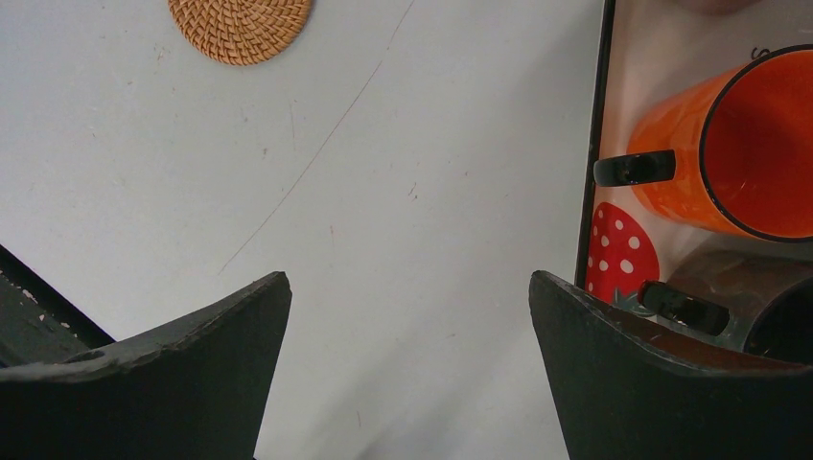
Relative to my fingertips, how far to the side is the orange handled mug located at 740,128?
1: left: 21 cm
2: right: 21 cm
-> 2
The strawberry-print tray located at 670,45, left of the hand or right of it?
1: right
2: left
-> 1
How far is the tan coaster located at 241,31 from me, looking through this camera?
1: 27 cm
2: 59 cm
3: 276 cm
4: 128 cm
-> 1
Moving forward 30 cm along where it's aimed, does the hand stay short of the orange handled mug located at 740,128?
1: No
2: Yes
-> 1
Compute the lateral displacement of the tan coaster located at 241,31 from the center of the fingertips.
1: right: 11 cm
2: left: 11 cm
-> 2
how far till the fingertips are even with the strawberry-print tray located at 670,45
1: 17 cm
2: 8 cm
-> 1
